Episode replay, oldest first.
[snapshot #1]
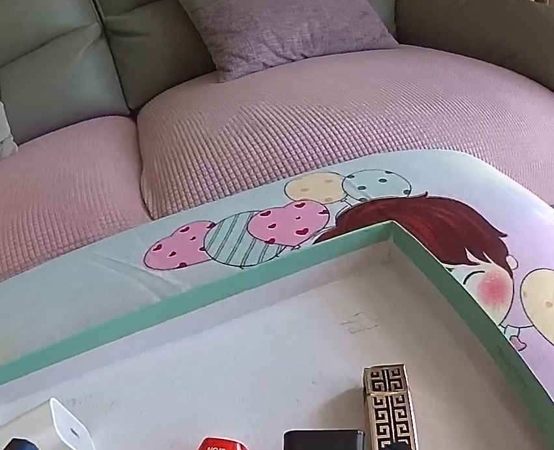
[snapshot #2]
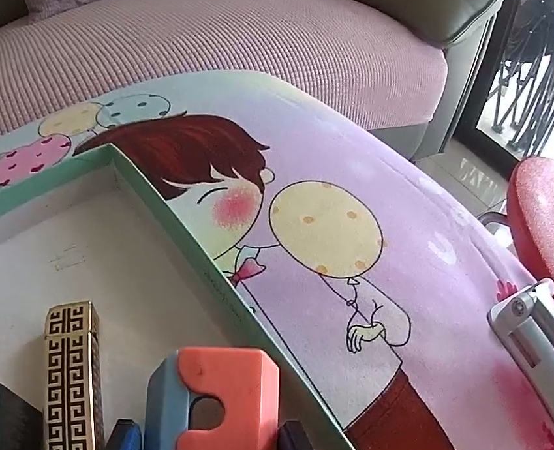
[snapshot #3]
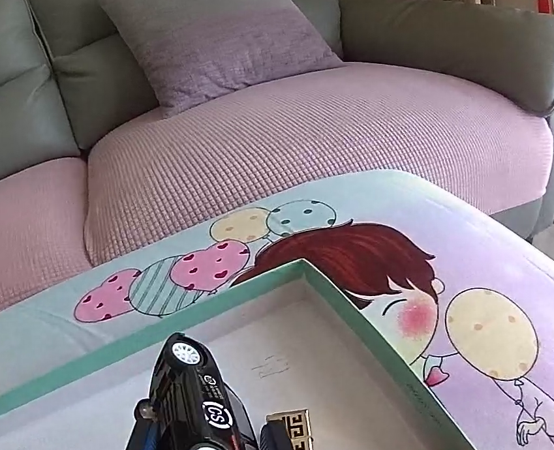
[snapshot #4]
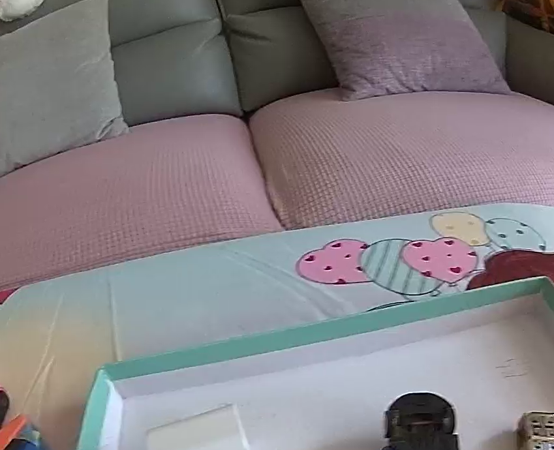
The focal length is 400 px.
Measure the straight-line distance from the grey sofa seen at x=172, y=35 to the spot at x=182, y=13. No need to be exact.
roughly 7 centimeters
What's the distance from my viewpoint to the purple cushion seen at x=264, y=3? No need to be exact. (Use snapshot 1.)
The depth is 72 centimeters.
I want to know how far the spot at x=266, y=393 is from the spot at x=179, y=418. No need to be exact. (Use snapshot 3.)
The distance is about 11 centimeters.
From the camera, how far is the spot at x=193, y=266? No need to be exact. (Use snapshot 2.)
I'd say 17 centimeters.
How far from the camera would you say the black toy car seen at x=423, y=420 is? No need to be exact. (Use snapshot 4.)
The camera is 16 centimeters from the black toy car seen at x=423, y=420.
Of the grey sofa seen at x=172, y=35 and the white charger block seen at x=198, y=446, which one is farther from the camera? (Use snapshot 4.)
It's the grey sofa.
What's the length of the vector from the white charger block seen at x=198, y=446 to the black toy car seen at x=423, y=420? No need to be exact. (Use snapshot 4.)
My estimate is 10 centimeters.
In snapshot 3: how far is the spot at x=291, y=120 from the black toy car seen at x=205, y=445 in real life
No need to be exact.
Roughly 51 centimeters in a straight line.
